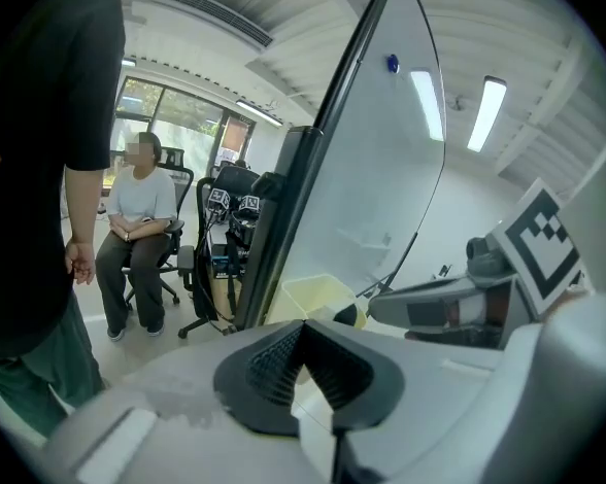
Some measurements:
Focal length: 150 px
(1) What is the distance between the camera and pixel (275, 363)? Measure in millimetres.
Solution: 72 mm
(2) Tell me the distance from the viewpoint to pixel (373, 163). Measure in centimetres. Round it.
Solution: 23 cm
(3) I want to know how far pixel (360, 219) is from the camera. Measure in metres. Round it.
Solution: 0.29 m
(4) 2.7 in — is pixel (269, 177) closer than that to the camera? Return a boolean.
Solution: false
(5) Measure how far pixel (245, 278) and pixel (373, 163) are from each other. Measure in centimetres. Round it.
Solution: 26 cm
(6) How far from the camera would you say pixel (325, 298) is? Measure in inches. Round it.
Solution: 12 in
